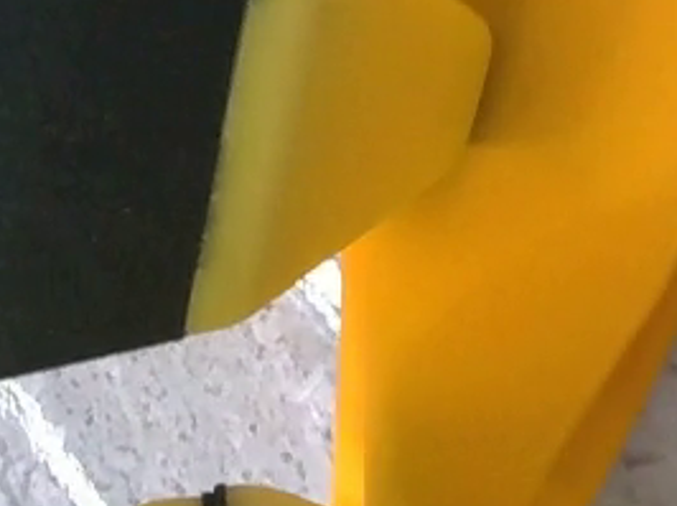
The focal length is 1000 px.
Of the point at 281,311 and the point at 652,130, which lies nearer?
the point at 652,130

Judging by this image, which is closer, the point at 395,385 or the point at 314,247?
the point at 314,247

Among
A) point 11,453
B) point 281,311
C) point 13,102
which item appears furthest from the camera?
point 11,453

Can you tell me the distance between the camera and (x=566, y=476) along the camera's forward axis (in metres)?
0.11

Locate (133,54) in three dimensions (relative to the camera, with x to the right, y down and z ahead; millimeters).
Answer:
(-14, -14, 68)

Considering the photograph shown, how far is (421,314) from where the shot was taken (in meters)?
0.11

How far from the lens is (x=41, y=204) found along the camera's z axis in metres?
0.07

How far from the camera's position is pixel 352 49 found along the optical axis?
0.08 metres

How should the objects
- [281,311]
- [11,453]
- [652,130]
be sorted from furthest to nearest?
[11,453], [281,311], [652,130]

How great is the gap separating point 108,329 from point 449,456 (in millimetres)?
50

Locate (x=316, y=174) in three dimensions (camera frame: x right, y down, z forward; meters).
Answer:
(-0.002, -0.006, 0.080)

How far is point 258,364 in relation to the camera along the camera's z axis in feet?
0.42

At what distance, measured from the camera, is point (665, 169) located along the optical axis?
98mm

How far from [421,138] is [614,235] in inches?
0.87

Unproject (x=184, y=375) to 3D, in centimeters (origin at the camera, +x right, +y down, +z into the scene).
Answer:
(-2.1, 1.6, 13.4)

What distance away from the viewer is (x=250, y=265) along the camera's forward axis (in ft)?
0.26

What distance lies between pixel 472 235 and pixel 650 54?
2.5 centimetres

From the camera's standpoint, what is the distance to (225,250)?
3.02 inches

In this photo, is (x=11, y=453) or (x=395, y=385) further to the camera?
(x=11, y=453)

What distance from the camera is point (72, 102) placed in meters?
0.07

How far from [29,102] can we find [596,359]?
6.3cm

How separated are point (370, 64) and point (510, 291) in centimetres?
3.6
